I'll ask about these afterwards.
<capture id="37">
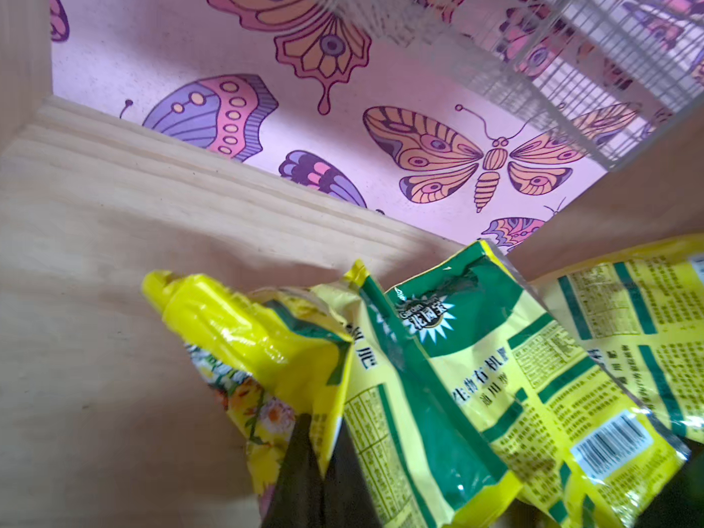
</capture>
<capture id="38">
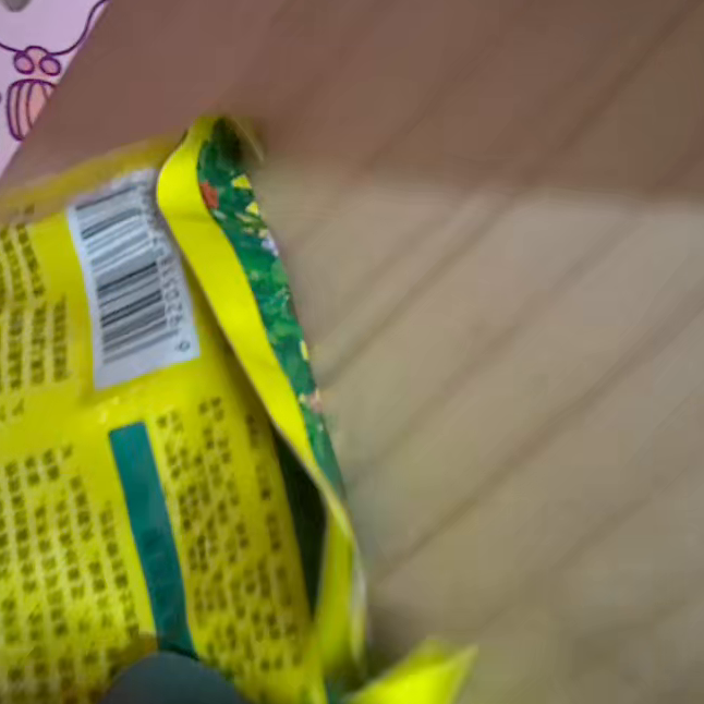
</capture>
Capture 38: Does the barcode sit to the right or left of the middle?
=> Left.
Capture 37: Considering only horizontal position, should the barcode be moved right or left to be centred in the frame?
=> Left.
